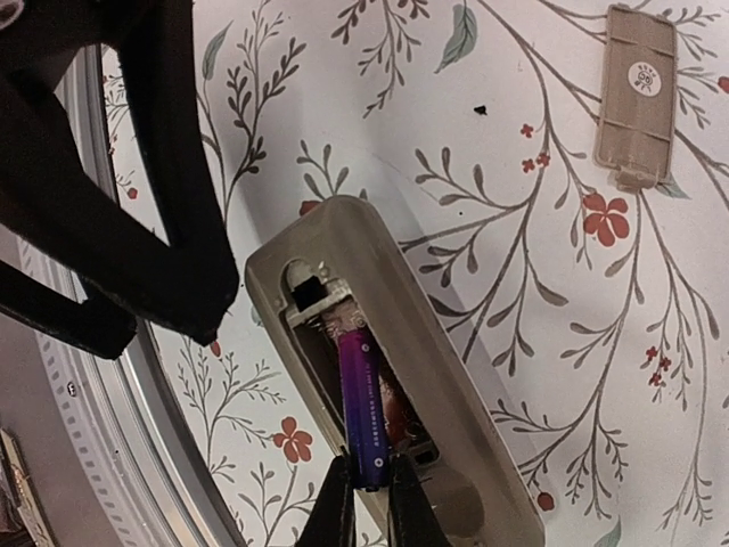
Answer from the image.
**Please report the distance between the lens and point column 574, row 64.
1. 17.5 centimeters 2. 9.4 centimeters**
2

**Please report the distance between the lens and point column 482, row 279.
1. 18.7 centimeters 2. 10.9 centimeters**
2

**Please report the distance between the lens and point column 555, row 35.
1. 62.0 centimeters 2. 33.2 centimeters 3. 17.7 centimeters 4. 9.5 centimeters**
4

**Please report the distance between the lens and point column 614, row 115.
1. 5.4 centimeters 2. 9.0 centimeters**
2

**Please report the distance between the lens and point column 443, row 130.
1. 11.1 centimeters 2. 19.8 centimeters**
1

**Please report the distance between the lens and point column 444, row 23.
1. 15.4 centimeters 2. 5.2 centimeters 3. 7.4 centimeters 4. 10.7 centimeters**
4

